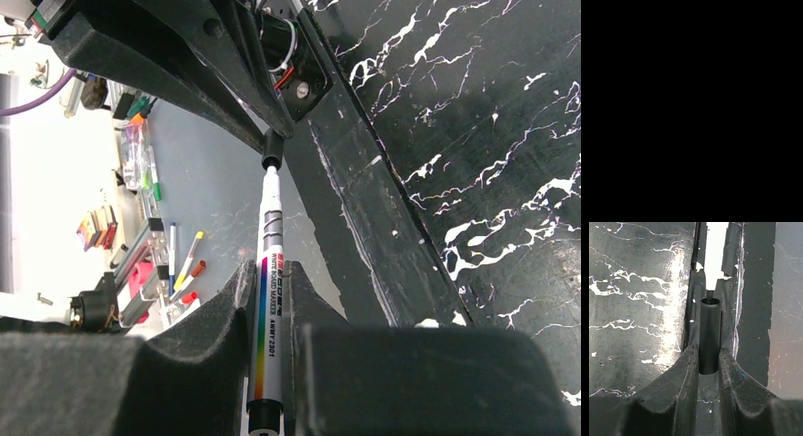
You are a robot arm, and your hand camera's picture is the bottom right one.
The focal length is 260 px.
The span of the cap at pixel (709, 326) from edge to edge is 11 mm.
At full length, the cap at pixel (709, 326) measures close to 41 mm.
